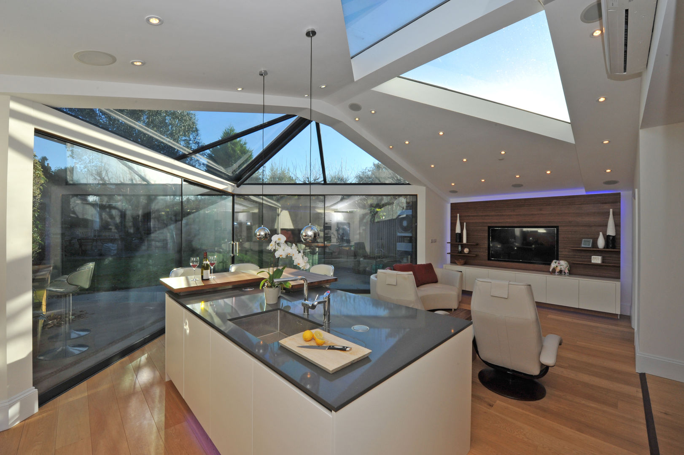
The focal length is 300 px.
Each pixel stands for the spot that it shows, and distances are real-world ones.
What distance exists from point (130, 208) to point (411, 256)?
208 inches

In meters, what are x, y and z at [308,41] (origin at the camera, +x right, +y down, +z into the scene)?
(-0.23, -1.30, 2.08)

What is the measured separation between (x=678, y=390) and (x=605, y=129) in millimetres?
2679

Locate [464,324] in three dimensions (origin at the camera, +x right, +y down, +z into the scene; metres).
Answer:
(0.79, 0.63, 1.93)

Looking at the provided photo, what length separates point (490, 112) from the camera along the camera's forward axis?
3.83m

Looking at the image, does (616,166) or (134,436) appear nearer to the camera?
(134,436)

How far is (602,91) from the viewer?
2.77 meters

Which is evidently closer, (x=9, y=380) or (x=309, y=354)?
(x=309, y=354)

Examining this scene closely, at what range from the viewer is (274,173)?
6.47 m

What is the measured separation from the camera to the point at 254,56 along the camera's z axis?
2.23 meters

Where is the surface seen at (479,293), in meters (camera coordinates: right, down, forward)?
(1.21, 0.58, 2.62)

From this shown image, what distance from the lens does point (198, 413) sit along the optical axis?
81.3 inches

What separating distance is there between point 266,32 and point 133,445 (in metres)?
2.89

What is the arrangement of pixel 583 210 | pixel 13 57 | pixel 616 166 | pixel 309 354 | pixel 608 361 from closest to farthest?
pixel 309 354, pixel 13 57, pixel 608 361, pixel 616 166, pixel 583 210

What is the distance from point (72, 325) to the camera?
2.80 metres

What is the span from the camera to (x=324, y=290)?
3.02m

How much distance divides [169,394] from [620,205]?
285 inches

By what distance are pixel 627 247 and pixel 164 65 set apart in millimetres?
7114

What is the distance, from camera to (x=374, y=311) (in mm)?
2154

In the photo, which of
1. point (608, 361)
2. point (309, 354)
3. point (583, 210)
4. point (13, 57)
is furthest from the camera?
point (583, 210)

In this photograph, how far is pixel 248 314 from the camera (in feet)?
6.81

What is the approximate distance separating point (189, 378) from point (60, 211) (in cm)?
194
